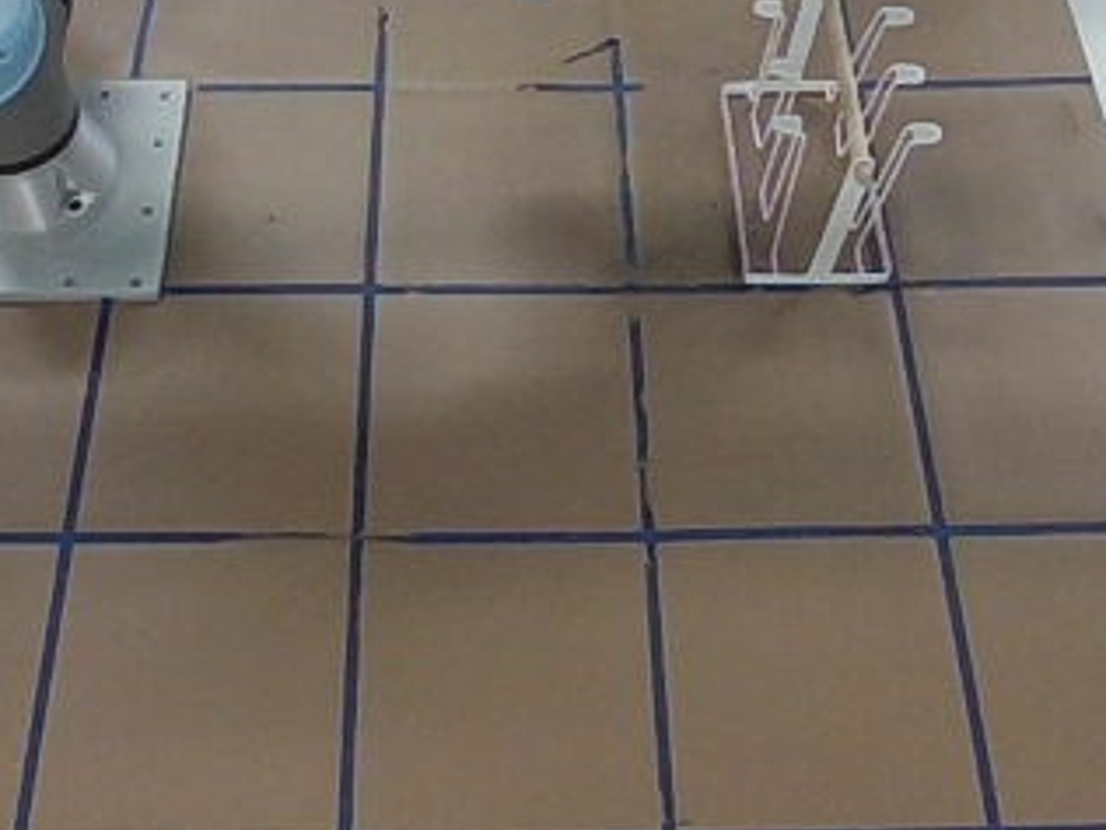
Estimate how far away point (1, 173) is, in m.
1.137
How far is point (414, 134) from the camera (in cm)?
126.7
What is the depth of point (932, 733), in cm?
97.9
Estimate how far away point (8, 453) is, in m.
1.100
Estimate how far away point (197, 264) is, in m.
1.196
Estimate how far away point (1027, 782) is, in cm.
95.7
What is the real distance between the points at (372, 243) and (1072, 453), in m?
0.640
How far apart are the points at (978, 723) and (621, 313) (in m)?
0.445
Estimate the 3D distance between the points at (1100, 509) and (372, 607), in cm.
60.2
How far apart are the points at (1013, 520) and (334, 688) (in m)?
0.567
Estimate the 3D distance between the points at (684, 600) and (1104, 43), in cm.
83.7
